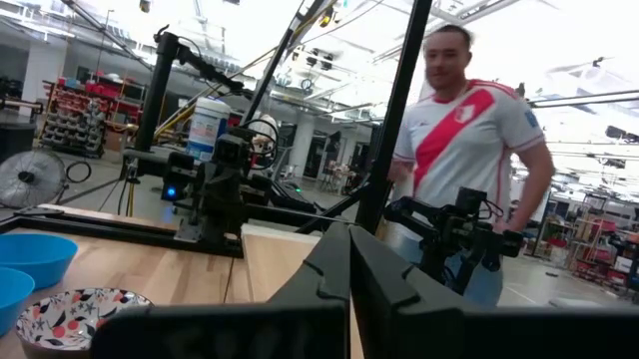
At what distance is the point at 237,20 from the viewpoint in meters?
4.737

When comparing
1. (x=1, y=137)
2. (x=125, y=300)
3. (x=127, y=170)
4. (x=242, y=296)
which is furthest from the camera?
(x=1, y=137)

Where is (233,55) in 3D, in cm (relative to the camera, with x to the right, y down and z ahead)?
(-139.2, -199.0, 503.1)

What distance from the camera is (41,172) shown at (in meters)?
2.794

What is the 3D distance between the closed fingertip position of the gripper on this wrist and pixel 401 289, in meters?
0.046

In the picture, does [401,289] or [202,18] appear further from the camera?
[202,18]

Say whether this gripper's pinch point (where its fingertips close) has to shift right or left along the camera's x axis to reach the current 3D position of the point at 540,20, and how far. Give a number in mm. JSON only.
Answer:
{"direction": "right", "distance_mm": 2155}

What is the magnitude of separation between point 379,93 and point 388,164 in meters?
4.320

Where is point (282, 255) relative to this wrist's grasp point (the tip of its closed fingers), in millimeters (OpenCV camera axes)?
(-62, 76, 309)

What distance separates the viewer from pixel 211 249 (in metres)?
0.737

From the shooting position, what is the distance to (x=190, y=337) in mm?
36

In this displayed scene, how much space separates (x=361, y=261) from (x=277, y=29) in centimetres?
542.5

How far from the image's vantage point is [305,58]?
4810mm

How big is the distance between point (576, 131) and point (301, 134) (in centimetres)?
380.3

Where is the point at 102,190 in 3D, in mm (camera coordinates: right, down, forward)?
(-2164, 82, 3155)

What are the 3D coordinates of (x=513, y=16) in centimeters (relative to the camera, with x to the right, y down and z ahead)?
(190.9, -166.0, 319.3)

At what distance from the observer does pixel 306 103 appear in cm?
500.6

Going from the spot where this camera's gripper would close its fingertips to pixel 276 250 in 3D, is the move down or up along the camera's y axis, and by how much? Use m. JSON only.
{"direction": "down", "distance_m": 0.072}

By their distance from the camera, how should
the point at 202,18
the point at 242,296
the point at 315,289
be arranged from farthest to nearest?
the point at 202,18
the point at 242,296
the point at 315,289

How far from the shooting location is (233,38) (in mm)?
4862

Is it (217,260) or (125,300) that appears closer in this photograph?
(125,300)

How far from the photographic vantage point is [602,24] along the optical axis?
3.090 metres

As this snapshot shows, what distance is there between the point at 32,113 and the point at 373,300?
5303 mm

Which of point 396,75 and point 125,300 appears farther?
point 396,75

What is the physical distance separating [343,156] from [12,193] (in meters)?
3.694

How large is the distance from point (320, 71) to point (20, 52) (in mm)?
4085

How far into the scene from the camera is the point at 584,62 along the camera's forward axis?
369.3cm
